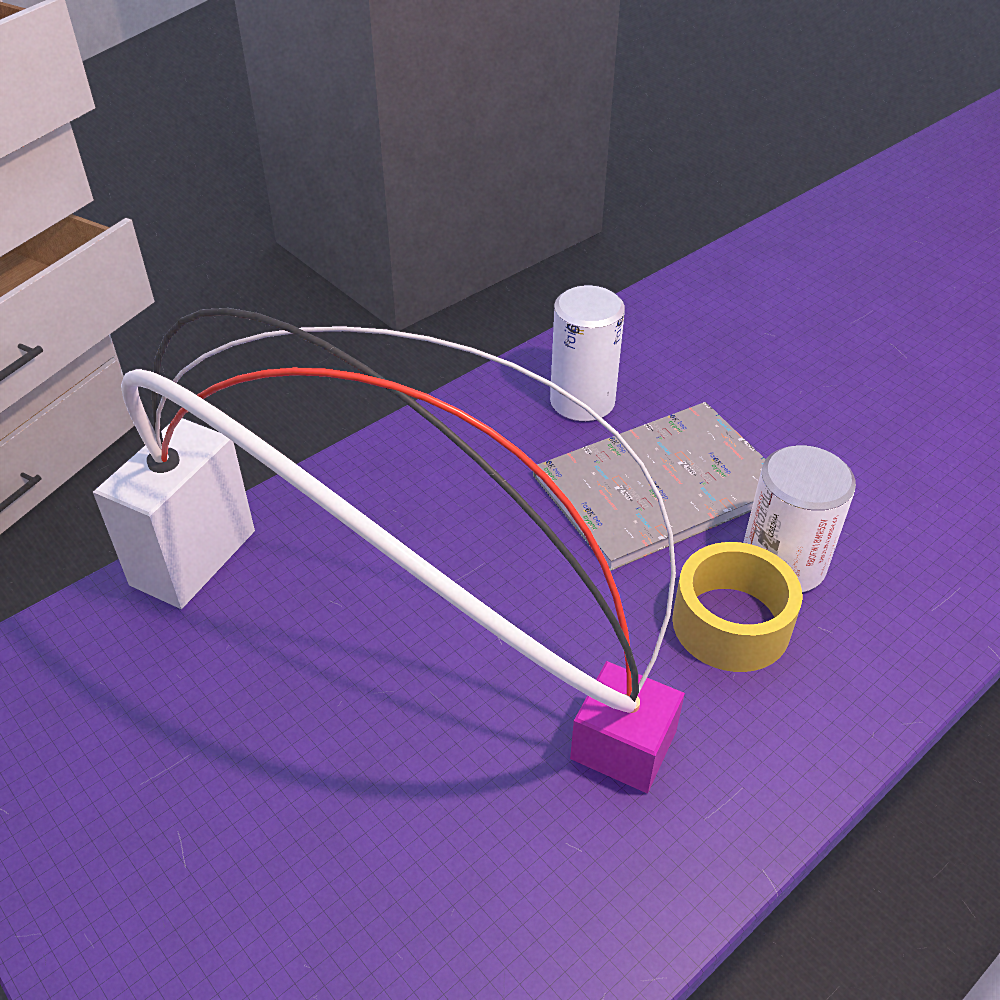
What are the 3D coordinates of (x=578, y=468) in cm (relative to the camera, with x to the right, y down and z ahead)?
(7.4, -3.0, 97.8)

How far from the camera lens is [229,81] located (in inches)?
120.54

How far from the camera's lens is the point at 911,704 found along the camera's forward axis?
81.1cm

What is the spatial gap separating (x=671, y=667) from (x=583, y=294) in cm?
36.8

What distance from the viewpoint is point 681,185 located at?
8.648 feet

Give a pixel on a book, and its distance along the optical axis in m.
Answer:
(683, 471), 0.975 m

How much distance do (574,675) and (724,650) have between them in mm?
209

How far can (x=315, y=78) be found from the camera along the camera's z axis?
1960mm

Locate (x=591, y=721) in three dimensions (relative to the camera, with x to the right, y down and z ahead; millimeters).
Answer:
(65, 156, 736)

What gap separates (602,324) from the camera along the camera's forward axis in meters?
0.96

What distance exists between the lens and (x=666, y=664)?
838 mm

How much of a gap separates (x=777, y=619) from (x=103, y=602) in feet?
1.82

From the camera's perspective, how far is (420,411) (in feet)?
2.08

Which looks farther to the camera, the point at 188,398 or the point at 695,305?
the point at 695,305

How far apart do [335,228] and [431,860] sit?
1700mm

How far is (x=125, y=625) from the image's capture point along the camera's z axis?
86.4 cm

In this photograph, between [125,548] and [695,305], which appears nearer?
[125,548]

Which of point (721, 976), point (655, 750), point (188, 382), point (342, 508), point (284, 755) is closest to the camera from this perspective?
point (342, 508)
